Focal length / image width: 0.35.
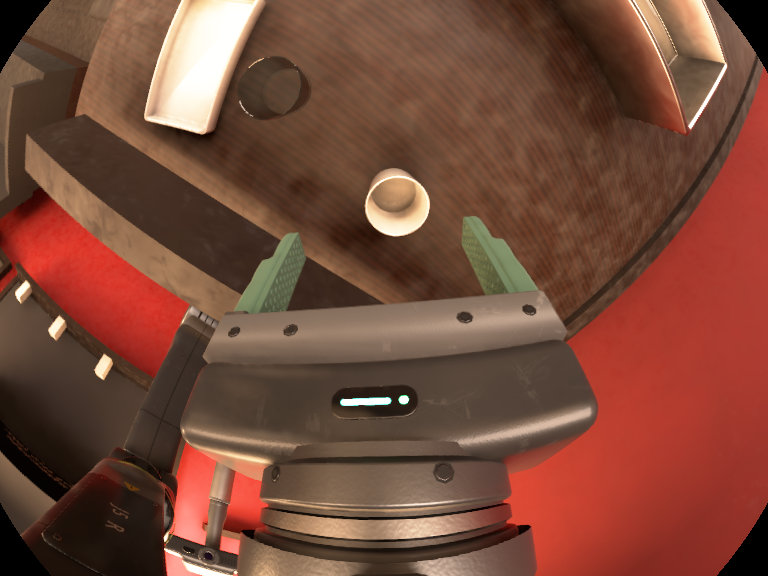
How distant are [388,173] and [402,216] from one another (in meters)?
0.075

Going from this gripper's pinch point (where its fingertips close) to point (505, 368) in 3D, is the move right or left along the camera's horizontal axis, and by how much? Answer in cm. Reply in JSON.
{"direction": "right", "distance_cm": 3.0}

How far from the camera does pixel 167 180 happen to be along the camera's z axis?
25.4 centimetres

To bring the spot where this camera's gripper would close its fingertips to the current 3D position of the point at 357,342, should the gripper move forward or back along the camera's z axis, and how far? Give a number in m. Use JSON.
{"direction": "back", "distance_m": 0.092}

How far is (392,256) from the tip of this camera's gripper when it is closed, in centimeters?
28.9

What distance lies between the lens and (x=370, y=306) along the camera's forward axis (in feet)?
0.260

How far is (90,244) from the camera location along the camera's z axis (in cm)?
115.4

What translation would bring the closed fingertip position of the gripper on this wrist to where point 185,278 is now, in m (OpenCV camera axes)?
(-0.212, 0.021, 0.069)

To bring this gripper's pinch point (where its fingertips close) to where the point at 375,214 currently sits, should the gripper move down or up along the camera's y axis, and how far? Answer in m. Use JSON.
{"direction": "up", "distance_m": 0.070}

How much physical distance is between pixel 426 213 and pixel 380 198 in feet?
0.284

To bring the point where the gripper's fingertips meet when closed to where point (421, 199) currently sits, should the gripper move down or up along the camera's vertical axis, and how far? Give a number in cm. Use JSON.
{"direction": "up", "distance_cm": 8.9}

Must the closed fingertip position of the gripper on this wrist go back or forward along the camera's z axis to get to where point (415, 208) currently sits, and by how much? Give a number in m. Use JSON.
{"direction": "forward", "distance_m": 0.204}

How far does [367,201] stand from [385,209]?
0.079 meters

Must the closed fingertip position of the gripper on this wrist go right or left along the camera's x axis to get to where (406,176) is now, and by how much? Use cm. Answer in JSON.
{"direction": "right", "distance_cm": 2.9}

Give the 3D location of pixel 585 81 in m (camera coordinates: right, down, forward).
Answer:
(0.330, -0.339, 0.248)

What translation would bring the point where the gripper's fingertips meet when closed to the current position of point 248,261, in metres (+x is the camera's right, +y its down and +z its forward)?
(-0.158, 0.000, 0.122)

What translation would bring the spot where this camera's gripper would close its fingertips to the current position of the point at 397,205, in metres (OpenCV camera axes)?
(0.022, -0.092, 0.223)

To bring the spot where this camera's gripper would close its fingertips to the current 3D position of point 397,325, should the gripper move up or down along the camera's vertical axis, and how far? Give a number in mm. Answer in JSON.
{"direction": "down", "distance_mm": 42}

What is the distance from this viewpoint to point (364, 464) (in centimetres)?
3.7

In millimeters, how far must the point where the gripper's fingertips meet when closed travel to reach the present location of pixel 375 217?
200
